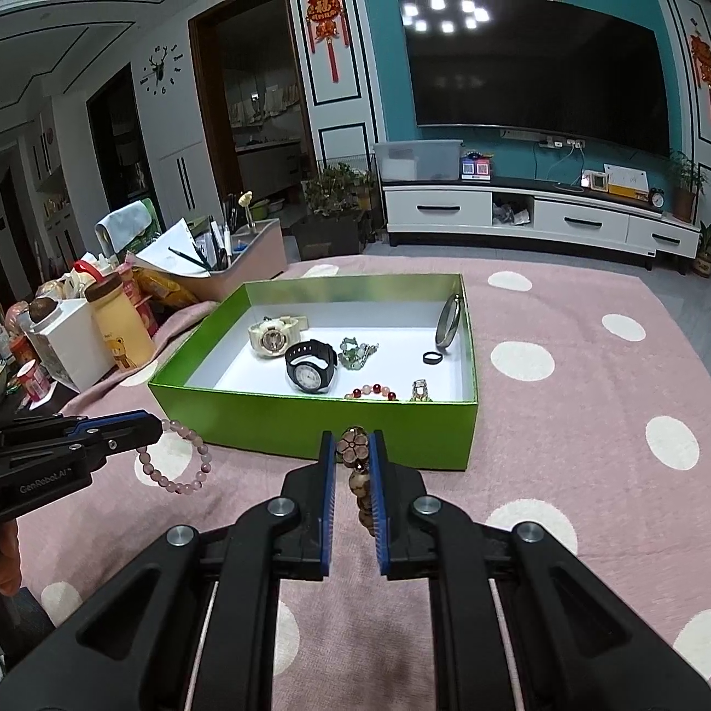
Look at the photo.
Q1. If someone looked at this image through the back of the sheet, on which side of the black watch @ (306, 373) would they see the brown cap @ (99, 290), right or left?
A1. right

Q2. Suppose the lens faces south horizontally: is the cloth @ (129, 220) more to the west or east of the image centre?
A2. east

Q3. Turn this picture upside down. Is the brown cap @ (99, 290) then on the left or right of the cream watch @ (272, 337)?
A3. right

